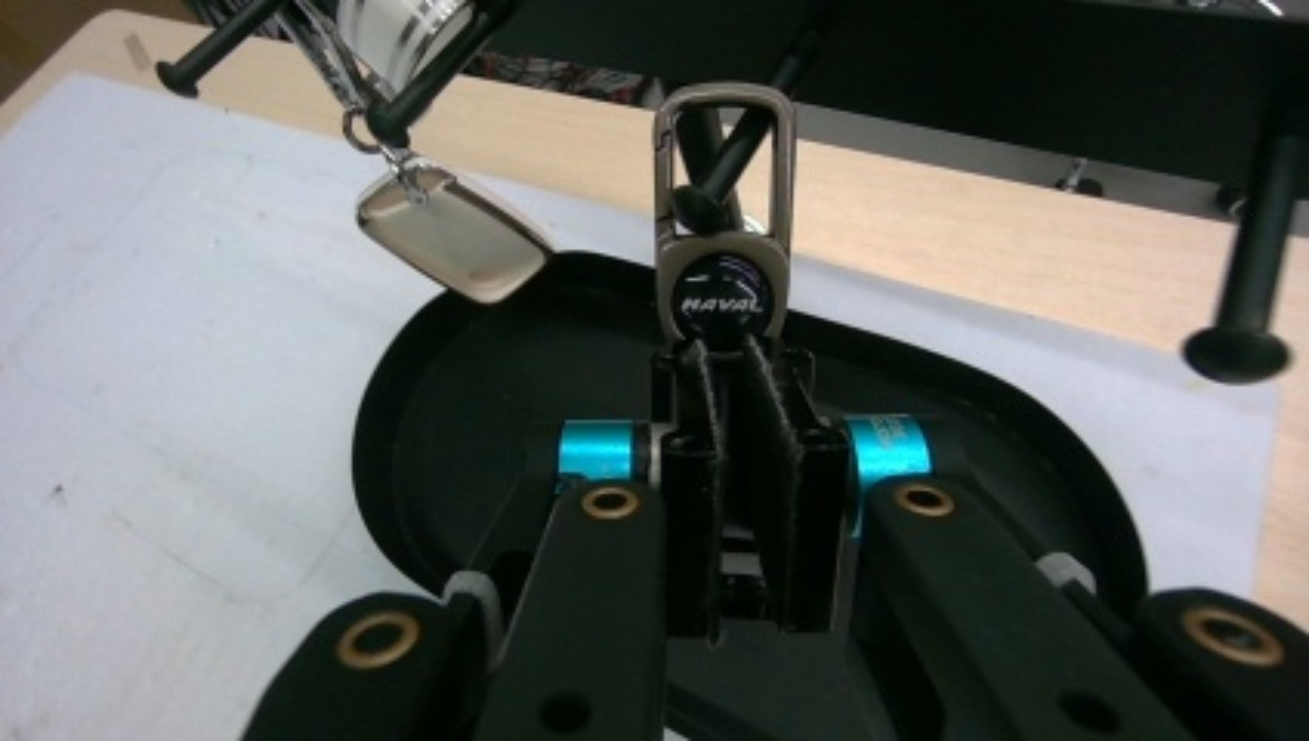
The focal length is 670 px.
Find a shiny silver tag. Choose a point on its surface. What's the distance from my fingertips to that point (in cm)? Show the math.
Where the fingertips would meet: pixel (707, 408), depth ≈ 11.2 cm
Shiny silver tag: pixel (449, 226), depth ≈ 23.5 cm
Ahead = object depth − fingertip depth = 23.5 − 11.2 = 12.3 cm
Right of the fingertips ≈ -8.1 cm
Down from the fingertips ≈ -5.7 cm
Straight-line distance = √(ahead² + right² + down²) = √(12.3² + (-8.1)² + (-5.7)²) = 15.8 cm
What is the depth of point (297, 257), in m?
0.378
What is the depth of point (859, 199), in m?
0.342
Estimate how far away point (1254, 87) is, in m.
0.086
